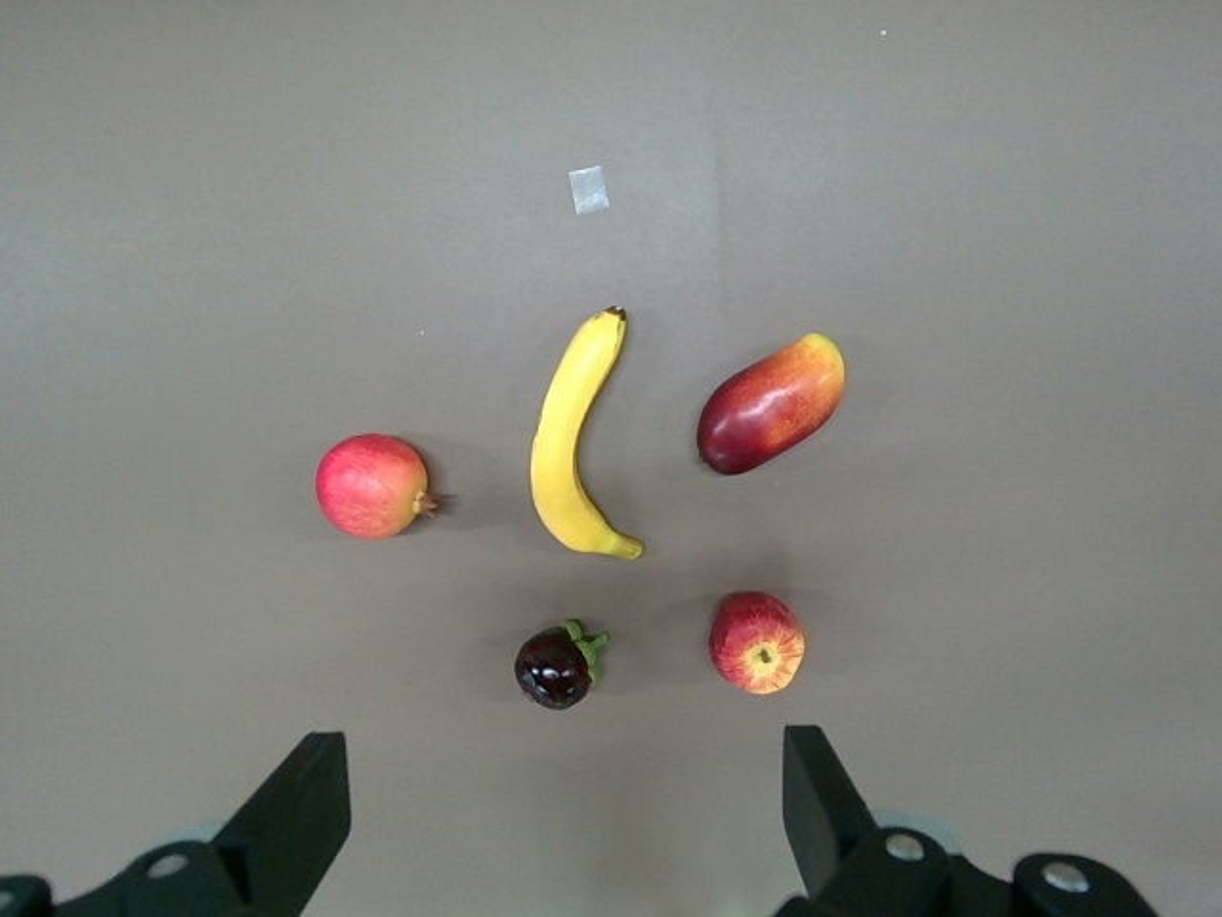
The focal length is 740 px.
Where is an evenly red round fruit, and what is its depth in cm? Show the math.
Location: (373, 486)
Edge pixels: (317, 500), (426, 473)
Span in pixels = √((426 − 317)² + (500 − 473)²) = 112 px
Physical span ≈ 7.8 cm
Depth = focal length × physical span / span in pixels = 740 × 7.8 / 112 = 51.5 cm
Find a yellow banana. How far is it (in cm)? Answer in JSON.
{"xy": [569, 444], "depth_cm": 53.6}
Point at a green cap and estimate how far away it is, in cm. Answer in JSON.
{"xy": [594, 648], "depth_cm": 58.3}
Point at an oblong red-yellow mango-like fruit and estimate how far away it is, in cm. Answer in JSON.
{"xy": [770, 404], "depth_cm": 50.0}
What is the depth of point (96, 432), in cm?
58.6
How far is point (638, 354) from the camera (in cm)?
55.5
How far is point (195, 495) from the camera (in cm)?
59.3
